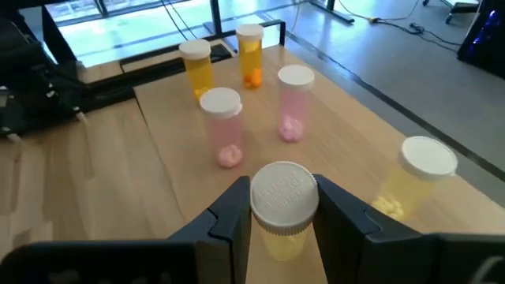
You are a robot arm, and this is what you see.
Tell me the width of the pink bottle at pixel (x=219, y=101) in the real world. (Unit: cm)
around 2.5 centimeters
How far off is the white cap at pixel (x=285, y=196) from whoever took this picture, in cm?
around 9.0 centimeters
